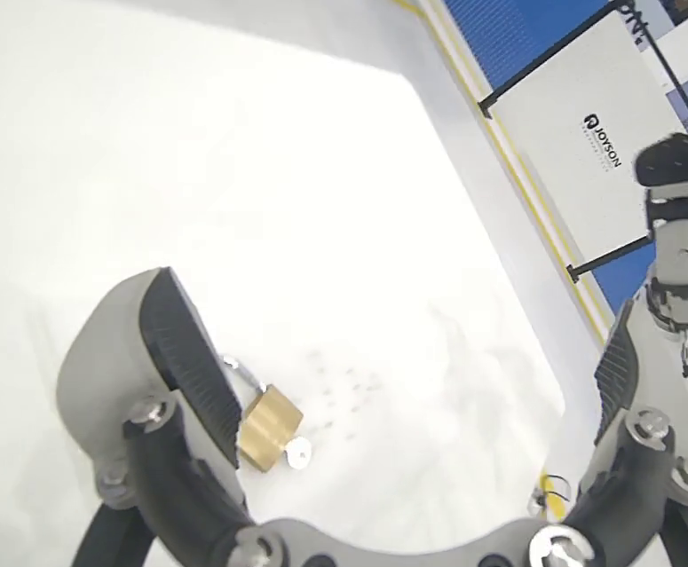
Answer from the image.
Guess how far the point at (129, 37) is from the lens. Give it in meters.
0.349
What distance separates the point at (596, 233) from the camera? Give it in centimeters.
266.9
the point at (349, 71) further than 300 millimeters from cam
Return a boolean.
True
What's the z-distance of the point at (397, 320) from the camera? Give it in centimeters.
42.8
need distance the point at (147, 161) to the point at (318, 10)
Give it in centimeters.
211.4
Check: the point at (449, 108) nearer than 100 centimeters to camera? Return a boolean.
False
